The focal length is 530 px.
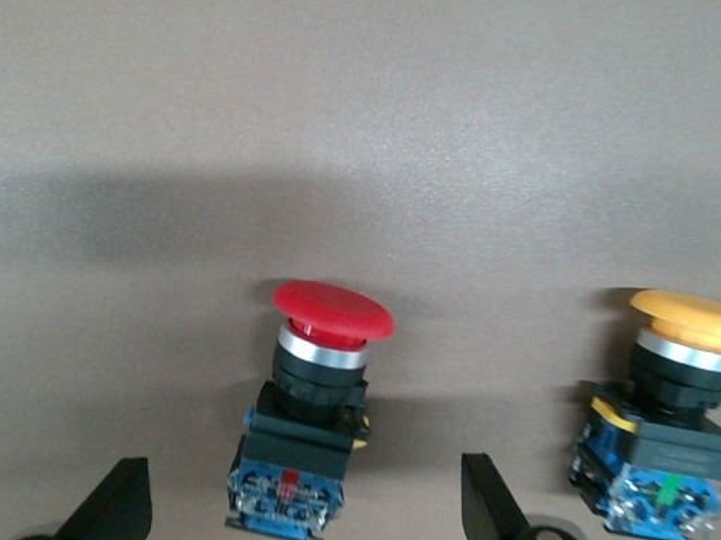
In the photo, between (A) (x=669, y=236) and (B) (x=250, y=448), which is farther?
(A) (x=669, y=236)

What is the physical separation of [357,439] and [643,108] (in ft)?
0.468

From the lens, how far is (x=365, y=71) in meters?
0.171

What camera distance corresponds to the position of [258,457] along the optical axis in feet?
0.524

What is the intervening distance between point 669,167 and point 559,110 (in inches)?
1.69

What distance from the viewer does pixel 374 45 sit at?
0.170 metres

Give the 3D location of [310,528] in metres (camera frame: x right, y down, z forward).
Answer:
(-0.016, 0.081, 0.165)

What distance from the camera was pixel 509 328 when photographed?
0.613 ft

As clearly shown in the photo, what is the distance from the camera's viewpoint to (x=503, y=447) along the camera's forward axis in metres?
0.193

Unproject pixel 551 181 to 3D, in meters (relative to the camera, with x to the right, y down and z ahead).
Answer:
(0.064, -0.030, 0.180)

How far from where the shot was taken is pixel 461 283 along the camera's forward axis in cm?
18.3

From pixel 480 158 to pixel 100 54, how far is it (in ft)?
0.418

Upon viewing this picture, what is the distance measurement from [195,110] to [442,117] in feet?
0.264

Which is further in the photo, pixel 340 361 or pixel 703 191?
pixel 703 191

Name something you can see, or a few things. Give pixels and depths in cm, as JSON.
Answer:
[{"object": "orange-capped button", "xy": [673, 422], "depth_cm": 16.8}, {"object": "red-capped button", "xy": [317, 407], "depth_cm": 16.0}]

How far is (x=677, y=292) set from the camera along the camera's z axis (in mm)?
188

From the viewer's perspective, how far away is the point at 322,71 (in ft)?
0.559
